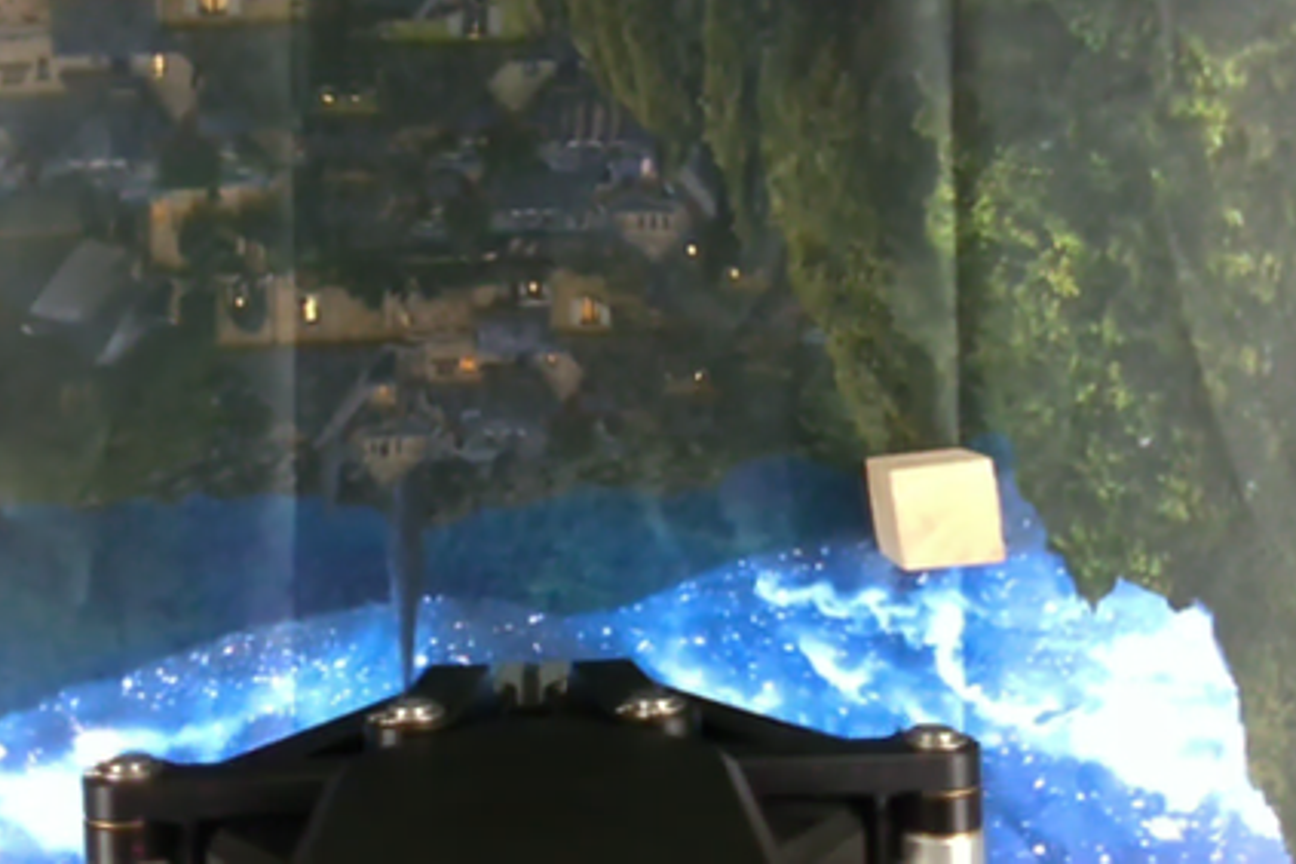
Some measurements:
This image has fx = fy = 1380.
Prompt: What's the actual width across the block at (936, 485)?
Response: 3.4cm.

Prompt: Please tell me the depth of the block at (936, 485) as seen from the camera.
Response: 39.5cm.

